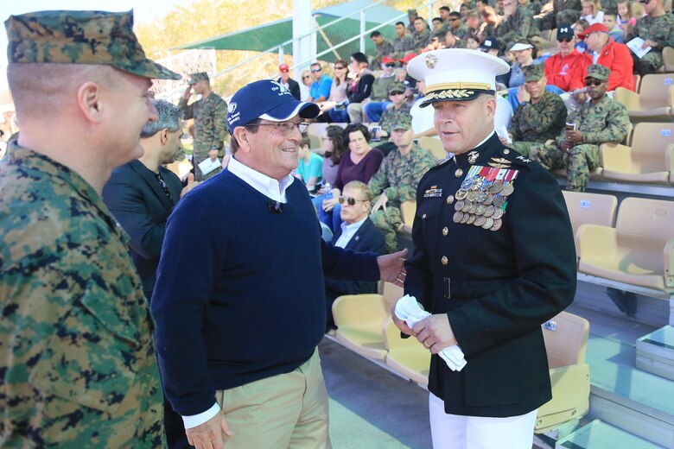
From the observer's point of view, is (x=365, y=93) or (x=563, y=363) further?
(x=365, y=93)

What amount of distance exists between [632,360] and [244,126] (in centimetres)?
257

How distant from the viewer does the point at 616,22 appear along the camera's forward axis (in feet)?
27.3

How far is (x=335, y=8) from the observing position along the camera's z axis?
1570 cm

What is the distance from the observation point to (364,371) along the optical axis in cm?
408

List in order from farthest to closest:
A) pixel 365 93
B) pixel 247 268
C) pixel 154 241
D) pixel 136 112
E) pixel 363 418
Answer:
pixel 365 93, pixel 363 418, pixel 154 241, pixel 247 268, pixel 136 112

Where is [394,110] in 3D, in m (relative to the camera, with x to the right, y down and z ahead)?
(0.78, -1.54, 7.32)

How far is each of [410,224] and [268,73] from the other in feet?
80.6

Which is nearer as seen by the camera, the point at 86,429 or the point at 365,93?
the point at 86,429

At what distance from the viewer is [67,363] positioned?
0.86 meters

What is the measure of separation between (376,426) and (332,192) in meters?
2.99

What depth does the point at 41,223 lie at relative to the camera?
87cm

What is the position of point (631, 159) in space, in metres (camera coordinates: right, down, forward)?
(2.78, -0.62, 5.11)

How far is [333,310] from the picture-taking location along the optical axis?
3.91 m

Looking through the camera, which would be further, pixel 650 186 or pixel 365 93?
pixel 365 93

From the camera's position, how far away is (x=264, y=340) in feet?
5.82

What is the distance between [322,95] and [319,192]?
4.91 metres

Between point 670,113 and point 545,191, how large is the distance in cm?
514

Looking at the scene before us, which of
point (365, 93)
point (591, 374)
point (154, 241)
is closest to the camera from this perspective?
point (154, 241)

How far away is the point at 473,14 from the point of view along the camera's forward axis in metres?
10.6

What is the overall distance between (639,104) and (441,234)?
5.84 meters

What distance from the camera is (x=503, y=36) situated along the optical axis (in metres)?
8.98

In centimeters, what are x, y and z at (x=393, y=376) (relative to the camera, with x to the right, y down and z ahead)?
(42, 112, 398)
